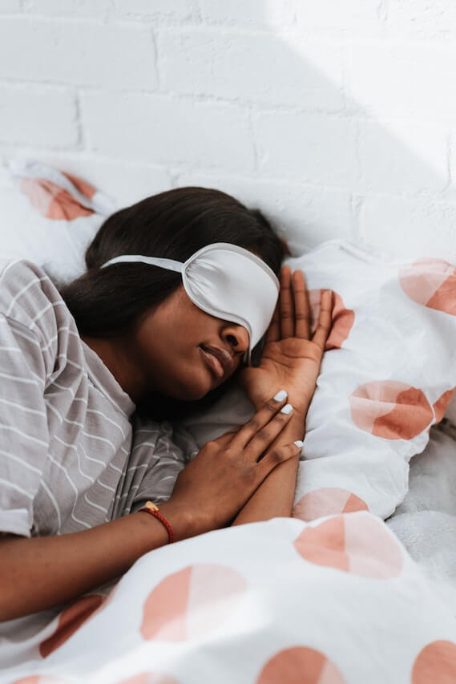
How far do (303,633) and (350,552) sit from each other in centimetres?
12

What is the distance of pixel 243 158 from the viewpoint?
1288 mm

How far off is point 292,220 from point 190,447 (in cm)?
42

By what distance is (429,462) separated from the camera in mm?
1152

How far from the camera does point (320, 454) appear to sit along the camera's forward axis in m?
1.07

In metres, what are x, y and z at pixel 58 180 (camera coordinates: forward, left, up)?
(1.41, 0.31, 0.29)

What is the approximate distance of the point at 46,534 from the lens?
927 millimetres

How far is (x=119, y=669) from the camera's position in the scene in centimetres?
68

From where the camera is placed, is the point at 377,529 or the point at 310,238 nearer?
the point at 377,529

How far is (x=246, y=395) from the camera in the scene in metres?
1.21

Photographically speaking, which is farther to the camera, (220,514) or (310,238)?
(310,238)

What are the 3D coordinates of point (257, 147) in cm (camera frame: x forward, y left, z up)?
(126, -5, 32)

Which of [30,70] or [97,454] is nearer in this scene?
[97,454]

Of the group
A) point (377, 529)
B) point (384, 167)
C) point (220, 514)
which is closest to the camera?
point (377, 529)

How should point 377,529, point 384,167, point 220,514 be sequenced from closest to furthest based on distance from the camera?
point 377,529
point 220,514
point 384,167

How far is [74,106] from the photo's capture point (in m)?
1.36

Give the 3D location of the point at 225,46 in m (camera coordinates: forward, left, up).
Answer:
(1.20, 0.00, 0.46)

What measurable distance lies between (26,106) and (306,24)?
0.55m

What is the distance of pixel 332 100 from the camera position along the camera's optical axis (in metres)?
1.17

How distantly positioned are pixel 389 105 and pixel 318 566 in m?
0.70

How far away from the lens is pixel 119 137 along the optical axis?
53.4 inches

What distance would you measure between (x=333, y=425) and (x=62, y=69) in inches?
30.4

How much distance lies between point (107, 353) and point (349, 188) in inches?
18.2
